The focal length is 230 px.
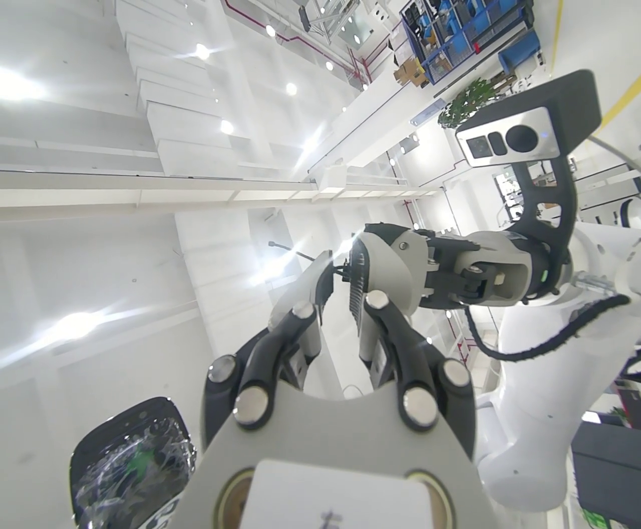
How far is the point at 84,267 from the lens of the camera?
329.2 centimetres

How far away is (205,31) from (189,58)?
0.889 metres

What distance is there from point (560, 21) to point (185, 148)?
5.476m

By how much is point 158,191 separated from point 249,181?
1.409 meters

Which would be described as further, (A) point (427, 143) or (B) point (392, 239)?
(A) point (427, 143)

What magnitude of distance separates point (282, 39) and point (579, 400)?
740.5 cm

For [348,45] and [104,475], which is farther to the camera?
[348,45]

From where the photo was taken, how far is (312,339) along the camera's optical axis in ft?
0.283

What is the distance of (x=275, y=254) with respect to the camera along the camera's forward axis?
534.2 cm

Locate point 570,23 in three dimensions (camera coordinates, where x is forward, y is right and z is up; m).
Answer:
(2.444, 2.567, 2.493)

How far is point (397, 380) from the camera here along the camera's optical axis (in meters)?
0.065

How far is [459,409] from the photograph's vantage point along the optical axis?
62 millimetres

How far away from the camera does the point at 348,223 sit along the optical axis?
6.476 m

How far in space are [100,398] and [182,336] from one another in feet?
4.120

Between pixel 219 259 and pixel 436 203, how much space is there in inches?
244.17

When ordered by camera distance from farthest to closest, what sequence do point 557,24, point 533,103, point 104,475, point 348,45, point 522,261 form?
point 348,45, point 557,24, point 104,475, point 522,261, point 533,103

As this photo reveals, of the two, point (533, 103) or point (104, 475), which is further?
point (104, 475)

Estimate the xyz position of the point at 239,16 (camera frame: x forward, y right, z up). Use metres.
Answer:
(4.818, -2.165, 4.992)

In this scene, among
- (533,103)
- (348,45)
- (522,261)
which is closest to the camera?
(533,103)

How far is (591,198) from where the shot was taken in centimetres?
230.4

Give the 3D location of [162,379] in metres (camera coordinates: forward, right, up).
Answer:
(3.441, -2.734, -2.043)

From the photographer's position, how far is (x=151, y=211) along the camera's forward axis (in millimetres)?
3813

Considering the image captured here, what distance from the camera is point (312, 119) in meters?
5.823
